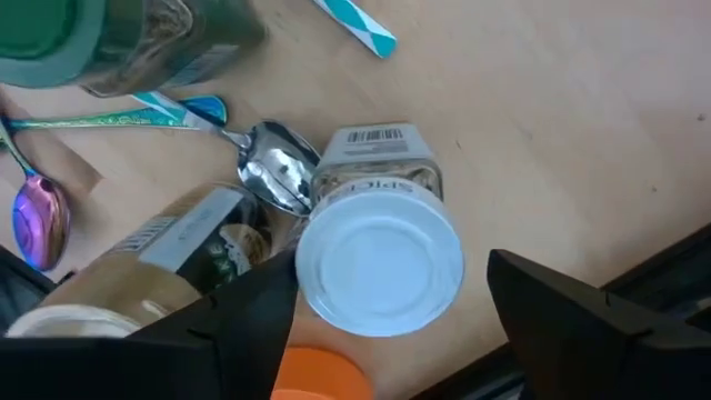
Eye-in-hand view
Question: Horizontal and vertical move so the jaws point at the seasoning jar at 379,249?
Answer: left: 0.2 inches; up: 0.4 inches

Question: How far should you strafe to line up with the spice jar at 198,245?
Answer: left: 2.9 inches

Question: What is the remaining forward travel for the fingers to reach the spice jar at 198,245?
Answer: ~1.2 inches

